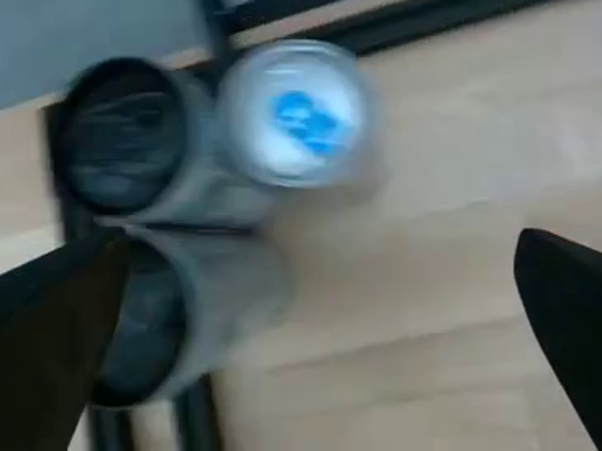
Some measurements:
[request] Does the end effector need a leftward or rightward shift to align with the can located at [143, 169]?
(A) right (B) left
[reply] B
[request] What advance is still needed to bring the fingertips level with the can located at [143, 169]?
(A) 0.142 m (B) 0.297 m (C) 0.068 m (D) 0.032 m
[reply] C
